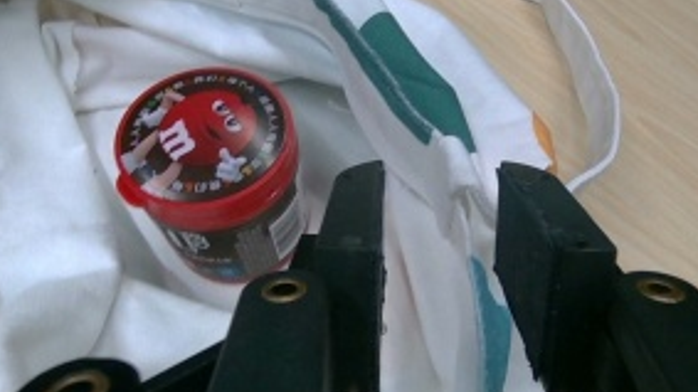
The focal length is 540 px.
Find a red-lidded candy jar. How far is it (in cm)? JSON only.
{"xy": [210, 173], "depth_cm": 18.5}
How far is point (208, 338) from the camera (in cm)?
20.0
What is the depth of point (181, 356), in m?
0.20
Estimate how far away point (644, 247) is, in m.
0.27
